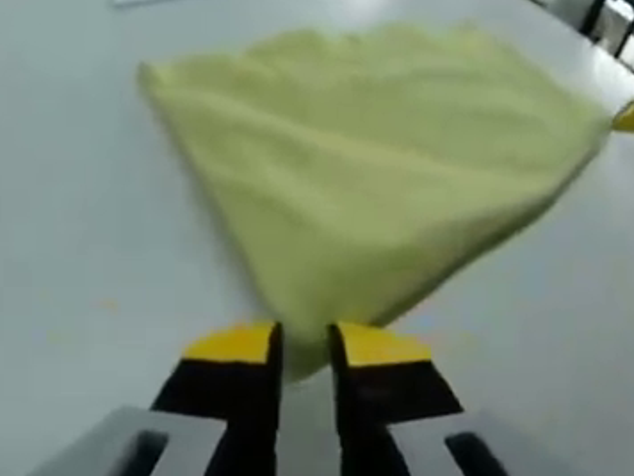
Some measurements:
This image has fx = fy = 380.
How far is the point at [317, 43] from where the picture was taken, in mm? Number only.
263
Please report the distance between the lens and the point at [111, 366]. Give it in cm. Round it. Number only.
12
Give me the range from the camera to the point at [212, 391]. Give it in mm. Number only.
82
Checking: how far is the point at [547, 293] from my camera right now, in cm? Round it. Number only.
16
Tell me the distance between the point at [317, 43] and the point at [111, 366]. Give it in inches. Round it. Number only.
10
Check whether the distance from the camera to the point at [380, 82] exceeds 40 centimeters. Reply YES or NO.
NO
